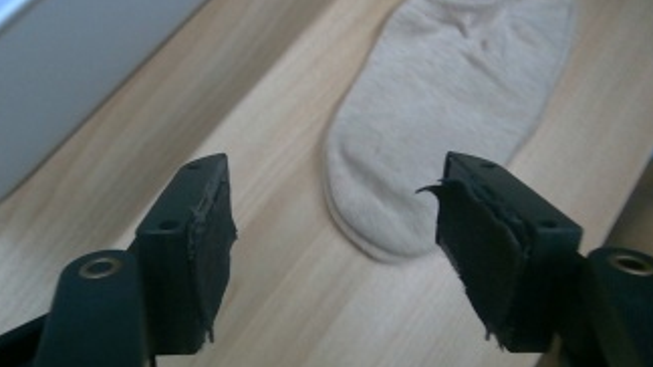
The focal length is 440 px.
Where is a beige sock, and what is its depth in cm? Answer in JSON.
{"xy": [454, 85], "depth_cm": 21.7}
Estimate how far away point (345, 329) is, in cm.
18.4
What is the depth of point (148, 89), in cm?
19.7
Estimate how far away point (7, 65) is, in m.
0.126
